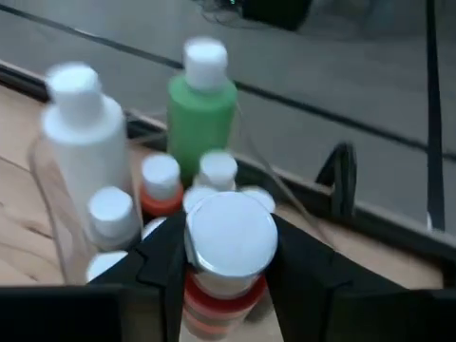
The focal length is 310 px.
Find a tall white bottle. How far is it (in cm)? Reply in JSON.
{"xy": [84, 118], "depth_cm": 17.7}
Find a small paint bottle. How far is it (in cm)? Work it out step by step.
Location: (161, 190)
Opposite edges: (141, 189), (182, 189)
Size in pixels = 182 - 141 = 41 px
Real size: about 3.1 cm
Depth = focal length * real size / size in pixels = 310 * 3.1 / 41 = 23.4 cm
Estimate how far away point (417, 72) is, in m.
2.22
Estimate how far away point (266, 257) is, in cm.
8.4
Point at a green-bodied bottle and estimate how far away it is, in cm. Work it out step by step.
Location: (201, 89)
Opposite edges: (168, 111), (234, 111)
Size in pixels = 234 - 168 = 66 px
Real size: about 4.6 cm
Depth = focal length * real size / size in pixels = 310 * 4.6 / 66 = 21.6 cm
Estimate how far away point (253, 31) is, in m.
2.45
